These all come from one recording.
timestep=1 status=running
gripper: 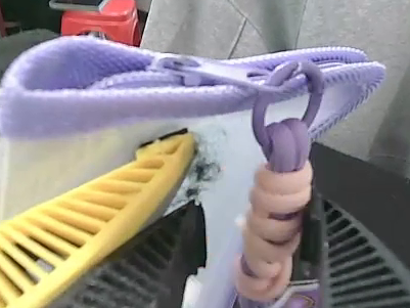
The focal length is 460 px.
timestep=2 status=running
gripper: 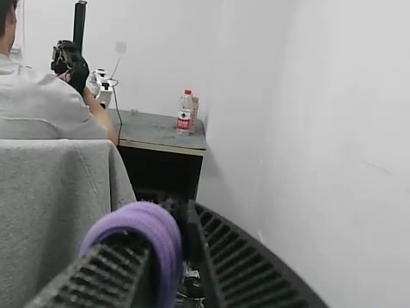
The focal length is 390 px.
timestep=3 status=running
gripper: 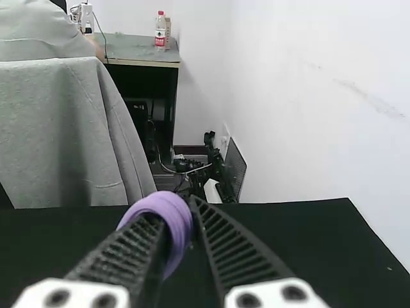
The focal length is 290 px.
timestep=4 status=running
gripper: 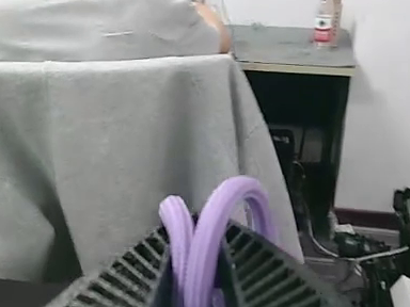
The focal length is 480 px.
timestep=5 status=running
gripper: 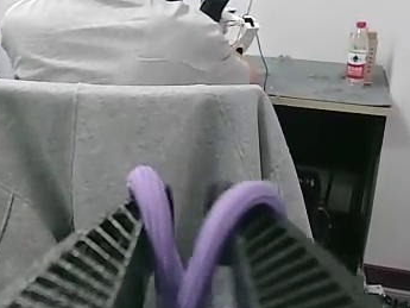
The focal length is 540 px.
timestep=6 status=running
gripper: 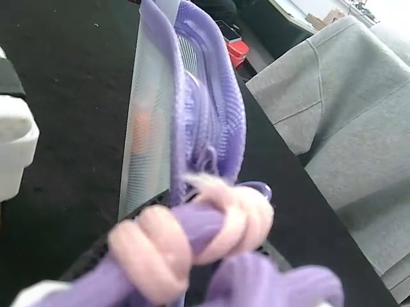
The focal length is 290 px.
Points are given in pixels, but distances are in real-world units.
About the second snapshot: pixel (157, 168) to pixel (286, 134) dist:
68.6cm
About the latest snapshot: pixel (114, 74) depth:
43.0cm
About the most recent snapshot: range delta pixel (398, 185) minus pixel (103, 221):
33.9cm
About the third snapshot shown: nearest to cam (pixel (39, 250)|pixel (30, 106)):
pixel (39, 250)
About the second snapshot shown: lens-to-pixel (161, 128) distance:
179.4cm
